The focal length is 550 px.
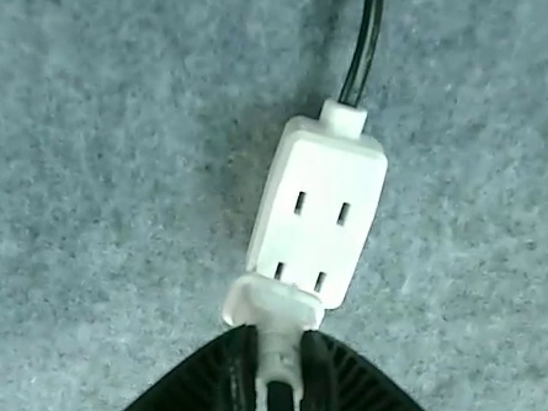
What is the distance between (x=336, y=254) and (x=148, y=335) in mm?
74

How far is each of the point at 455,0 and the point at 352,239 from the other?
67 mm

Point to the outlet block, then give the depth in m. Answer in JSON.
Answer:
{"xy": [318, 211], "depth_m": 0.142}

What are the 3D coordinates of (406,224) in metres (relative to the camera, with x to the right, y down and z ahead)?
(0.040, 0.006, 0.165)

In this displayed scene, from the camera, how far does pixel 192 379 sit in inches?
4.20

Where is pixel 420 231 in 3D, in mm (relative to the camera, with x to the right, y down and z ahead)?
(44, 8, 166)

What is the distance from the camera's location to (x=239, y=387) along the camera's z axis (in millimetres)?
113

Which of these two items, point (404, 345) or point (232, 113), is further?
point (404, 345)

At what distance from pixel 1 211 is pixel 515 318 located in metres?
0.161

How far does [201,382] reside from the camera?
4.20 inches

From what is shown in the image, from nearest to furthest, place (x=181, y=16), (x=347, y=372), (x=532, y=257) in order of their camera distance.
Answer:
(x=347, y=372) < (x=181, y=16) < (x=532, y=257)

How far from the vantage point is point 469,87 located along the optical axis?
0.151 metres

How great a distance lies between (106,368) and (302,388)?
0.303 feet

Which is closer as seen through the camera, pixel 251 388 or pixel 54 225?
pixel 251 388

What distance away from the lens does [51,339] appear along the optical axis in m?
0.180

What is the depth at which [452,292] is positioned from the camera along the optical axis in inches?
6.79

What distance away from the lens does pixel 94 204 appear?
16.5 cm

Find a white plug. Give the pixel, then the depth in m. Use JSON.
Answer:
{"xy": [271, 307], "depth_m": 0.130}

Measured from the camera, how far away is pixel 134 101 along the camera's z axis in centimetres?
15.5
